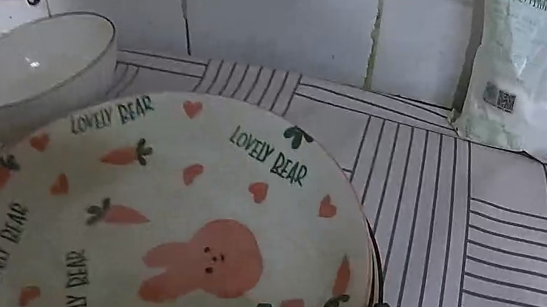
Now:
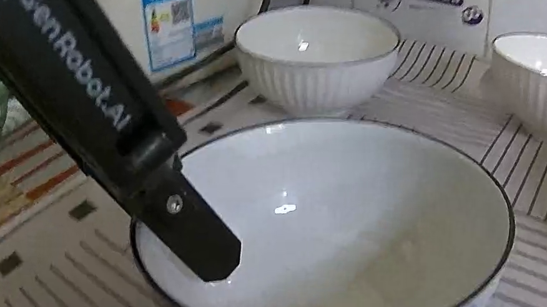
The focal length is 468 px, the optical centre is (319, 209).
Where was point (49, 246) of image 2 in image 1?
out of view
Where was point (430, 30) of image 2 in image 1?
[9, 18]
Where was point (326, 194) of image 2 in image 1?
out of view
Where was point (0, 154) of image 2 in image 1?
out of view
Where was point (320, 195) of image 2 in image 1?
out of view
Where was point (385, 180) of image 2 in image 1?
out of view
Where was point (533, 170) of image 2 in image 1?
out of view
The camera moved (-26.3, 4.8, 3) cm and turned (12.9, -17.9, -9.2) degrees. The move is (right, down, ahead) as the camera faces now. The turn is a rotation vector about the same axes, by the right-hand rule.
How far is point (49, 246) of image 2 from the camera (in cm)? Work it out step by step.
Match in image 1: out of view, so can't triangulate
Depth by eye ≈ 22.9 cm
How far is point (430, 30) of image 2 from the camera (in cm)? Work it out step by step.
Match in image 1: (9, 18)
Lens distortion: too large to triangulate
Depth by eye ≈ 44.0 cm
